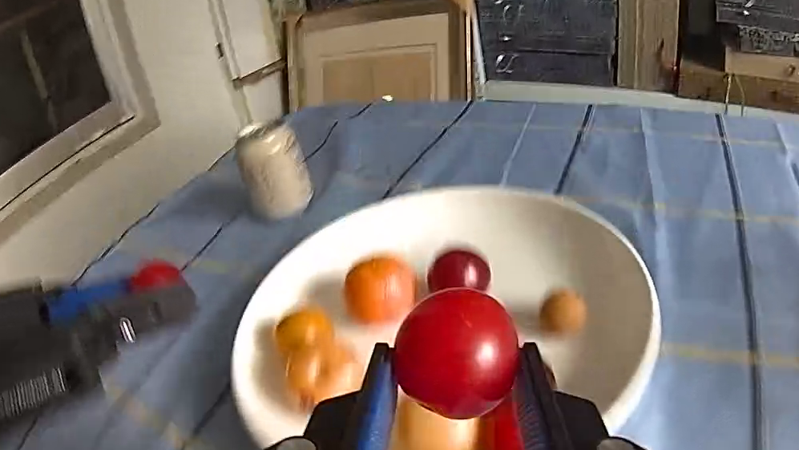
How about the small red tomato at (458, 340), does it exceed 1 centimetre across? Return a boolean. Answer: True
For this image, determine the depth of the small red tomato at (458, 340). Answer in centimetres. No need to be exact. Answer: 10 centimetres.
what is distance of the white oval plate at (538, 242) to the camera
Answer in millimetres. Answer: 354 millimetres.
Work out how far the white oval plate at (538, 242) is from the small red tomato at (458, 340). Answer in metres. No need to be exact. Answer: 0.26 metres.
